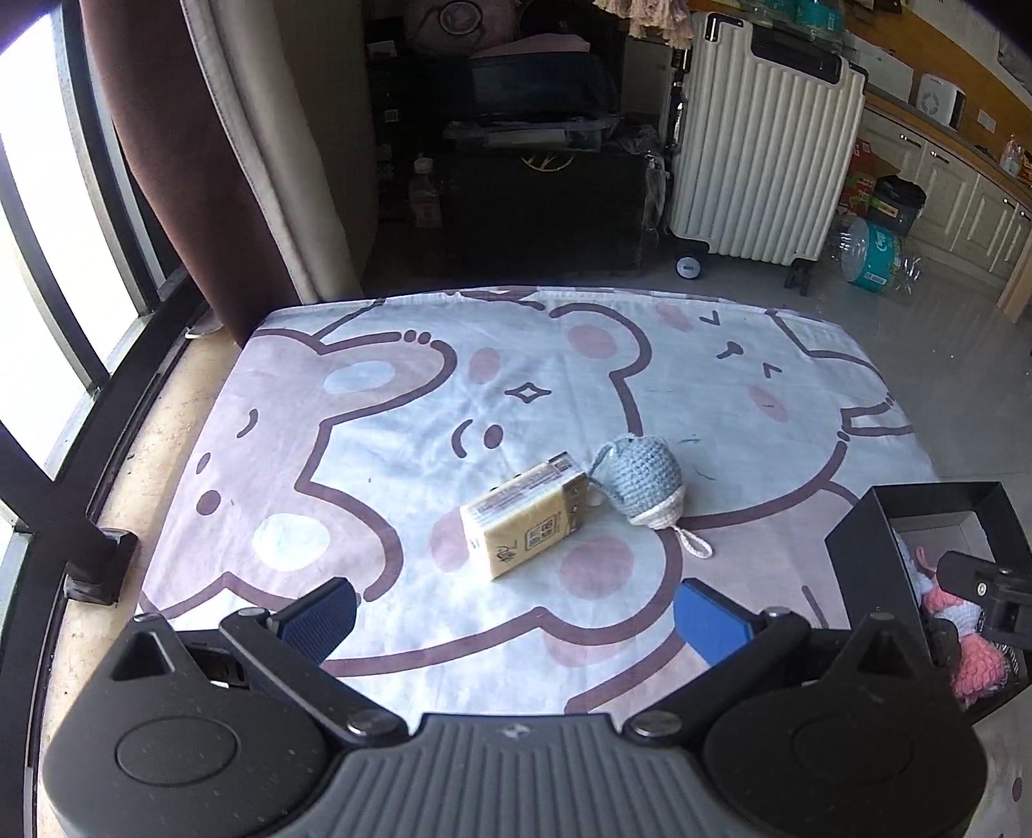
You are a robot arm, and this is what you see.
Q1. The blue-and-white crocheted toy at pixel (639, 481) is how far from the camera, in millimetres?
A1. I'd say 291 millimetres.

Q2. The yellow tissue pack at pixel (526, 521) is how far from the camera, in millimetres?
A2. I'd say 270 millimetres.

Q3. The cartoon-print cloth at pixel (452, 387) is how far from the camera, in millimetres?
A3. I'd say 405 millimetres.

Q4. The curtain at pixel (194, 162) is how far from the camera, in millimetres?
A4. I'd say 285 millimetres.

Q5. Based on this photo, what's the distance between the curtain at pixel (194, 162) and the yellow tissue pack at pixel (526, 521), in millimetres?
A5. About 414 millimetres, straight-line.

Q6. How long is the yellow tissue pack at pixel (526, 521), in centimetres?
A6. close to 8.1 centimetres

